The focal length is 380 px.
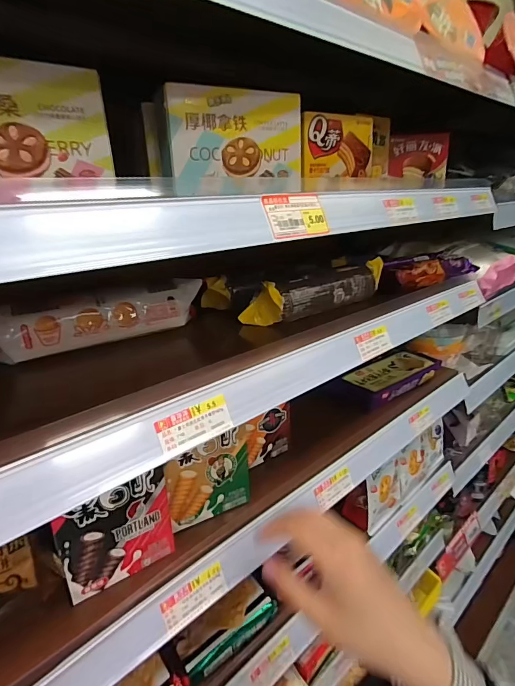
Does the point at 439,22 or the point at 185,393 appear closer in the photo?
the point at 185,393

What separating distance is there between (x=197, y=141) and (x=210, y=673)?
56.4 cm

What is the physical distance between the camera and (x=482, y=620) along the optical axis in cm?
121.7

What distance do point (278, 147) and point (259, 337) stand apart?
0.710 ft

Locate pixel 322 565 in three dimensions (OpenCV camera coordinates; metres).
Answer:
(0.051, 0.173, 0.306)

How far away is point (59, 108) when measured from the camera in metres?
0.275

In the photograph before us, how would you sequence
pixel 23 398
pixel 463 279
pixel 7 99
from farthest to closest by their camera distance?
pixel 463 279
pixel 23 398
pixel 7 99

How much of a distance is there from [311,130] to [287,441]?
377 millimetres

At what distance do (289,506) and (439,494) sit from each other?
0.439m

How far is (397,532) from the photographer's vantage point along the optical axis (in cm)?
67.1

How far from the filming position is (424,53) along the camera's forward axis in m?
0.390

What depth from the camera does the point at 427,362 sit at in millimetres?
675

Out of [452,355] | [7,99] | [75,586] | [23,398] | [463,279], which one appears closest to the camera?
[7,99]

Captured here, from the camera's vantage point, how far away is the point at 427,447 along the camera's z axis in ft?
2.404

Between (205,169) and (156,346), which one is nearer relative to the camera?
(205,169)

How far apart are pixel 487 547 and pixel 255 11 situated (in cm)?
142.4

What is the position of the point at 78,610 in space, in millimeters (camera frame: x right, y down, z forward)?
(-152, 227, 335)

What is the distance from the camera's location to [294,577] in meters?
0.319

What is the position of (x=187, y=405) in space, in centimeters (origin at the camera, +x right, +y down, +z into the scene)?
(-5.6, 5.0, 31.2)

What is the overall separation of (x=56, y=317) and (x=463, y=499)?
1035 mm

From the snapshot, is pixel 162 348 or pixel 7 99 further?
pixel 162 348

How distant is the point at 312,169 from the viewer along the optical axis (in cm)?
41.7

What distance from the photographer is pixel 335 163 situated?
42.9 cm
